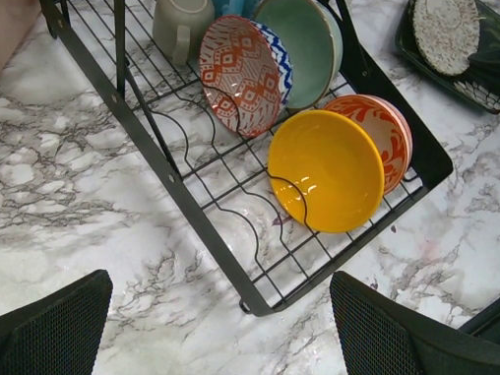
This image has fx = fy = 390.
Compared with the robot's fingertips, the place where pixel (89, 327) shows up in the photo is lower.
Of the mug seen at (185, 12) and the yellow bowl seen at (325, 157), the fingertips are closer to the yellow bowl.
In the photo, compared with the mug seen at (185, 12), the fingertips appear lower.
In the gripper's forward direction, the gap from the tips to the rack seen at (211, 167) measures 24.8 cm.
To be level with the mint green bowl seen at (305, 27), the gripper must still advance 32.7 cm.
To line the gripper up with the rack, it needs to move 2.2 cm left.
